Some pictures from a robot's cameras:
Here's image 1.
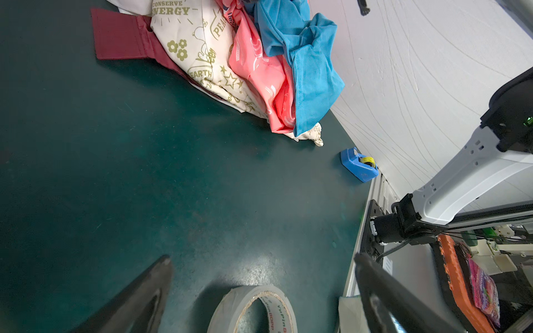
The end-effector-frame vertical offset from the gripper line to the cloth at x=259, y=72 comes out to seven centimetres up.
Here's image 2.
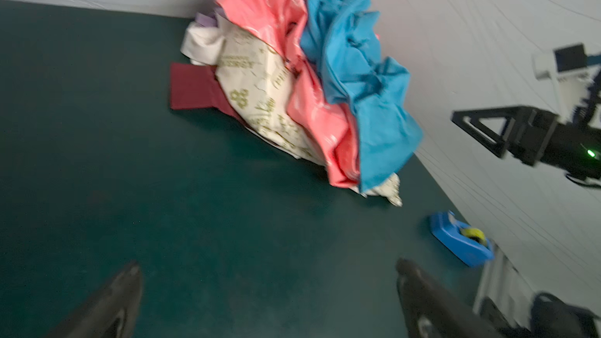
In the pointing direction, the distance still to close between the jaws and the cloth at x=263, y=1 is thirty-nine centimetres.
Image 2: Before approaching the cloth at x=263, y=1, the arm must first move zero centimetres left and eight centimetres up.
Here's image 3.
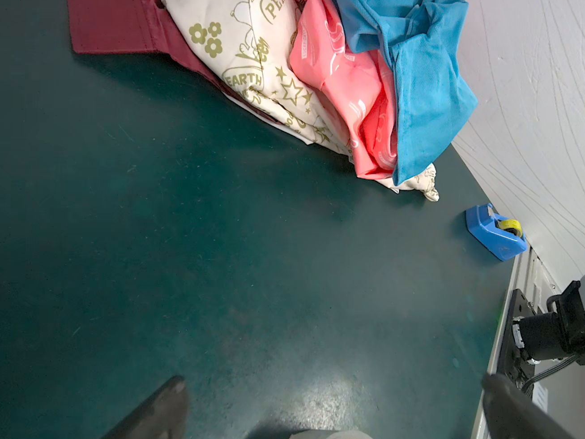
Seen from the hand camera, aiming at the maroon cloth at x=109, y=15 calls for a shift up.
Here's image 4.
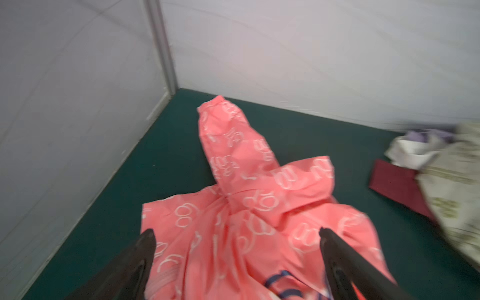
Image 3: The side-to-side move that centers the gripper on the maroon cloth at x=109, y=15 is twenty centimetres left.
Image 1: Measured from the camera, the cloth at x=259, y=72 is thirty-one centimetres away.
